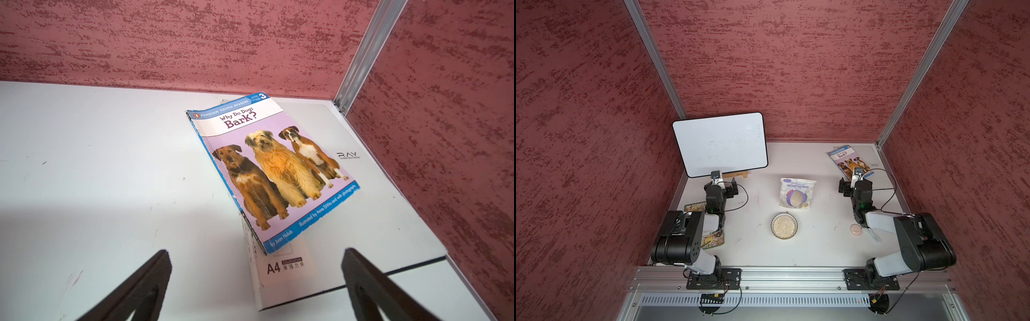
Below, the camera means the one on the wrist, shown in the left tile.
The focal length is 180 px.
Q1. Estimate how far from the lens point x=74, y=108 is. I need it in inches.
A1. The depth is 12.0 in.

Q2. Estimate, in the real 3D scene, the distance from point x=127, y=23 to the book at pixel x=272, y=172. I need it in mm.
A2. About 362 mm apart.

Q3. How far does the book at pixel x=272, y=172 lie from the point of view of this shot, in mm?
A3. Depth: 235 mm.

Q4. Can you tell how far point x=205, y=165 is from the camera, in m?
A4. About 0.263 m.

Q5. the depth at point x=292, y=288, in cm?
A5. Point x=292, y=288 sits about 16.3 cm away.

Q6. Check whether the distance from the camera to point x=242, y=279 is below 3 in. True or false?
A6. False

